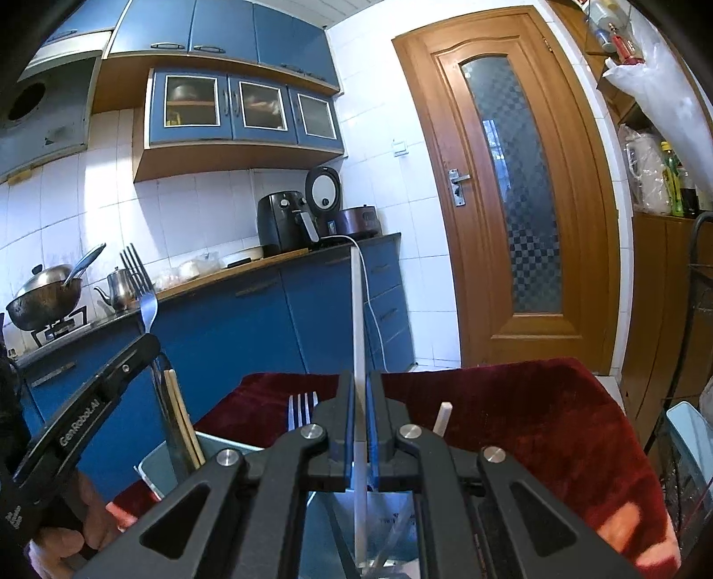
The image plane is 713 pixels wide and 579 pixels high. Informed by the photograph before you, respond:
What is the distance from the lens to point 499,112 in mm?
877

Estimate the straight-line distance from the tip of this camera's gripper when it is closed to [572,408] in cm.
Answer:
26.7

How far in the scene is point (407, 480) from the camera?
0.218 ft

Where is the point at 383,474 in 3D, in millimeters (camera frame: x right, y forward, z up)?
(7, 67, -47)

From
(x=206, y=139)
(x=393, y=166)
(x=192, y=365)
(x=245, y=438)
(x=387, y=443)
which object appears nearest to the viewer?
(x=387, y=443)

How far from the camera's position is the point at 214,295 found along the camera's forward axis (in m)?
0.672

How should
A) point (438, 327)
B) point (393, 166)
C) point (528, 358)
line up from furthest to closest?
point (438, 327) → point (393, 166) → point (528, 358)

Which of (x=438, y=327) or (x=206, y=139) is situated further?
(x=438, y=327)

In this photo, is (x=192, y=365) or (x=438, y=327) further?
(x=438, y=327)

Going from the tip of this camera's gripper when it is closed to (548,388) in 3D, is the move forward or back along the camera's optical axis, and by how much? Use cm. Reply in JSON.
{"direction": "forward", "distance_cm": 14.3}

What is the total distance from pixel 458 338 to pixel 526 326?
0.393 m

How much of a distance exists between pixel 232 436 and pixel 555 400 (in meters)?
0.416

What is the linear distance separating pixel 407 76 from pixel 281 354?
1.459 m

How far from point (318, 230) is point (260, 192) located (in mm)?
441

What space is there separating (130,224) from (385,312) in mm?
1268

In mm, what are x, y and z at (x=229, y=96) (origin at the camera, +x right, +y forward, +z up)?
(-545, 805, 908)

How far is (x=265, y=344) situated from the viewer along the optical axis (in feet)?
2.659

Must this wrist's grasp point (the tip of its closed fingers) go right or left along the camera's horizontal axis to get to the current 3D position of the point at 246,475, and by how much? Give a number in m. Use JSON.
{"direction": "left", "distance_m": 0.033}

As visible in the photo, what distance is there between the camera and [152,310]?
16.2cm

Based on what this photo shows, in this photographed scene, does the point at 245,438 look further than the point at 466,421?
Yes

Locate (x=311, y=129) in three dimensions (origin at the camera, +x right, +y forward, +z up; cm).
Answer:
(-24.2, 119.6, 94.3)

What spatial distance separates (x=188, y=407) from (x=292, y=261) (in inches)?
22.43

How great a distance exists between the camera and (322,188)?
1.402 metres

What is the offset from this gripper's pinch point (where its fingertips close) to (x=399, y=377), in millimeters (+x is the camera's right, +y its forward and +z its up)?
(62, 271, -66)

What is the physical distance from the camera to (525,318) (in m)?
1.140

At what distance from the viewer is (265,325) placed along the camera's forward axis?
0.814m

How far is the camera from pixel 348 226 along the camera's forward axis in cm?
129.1
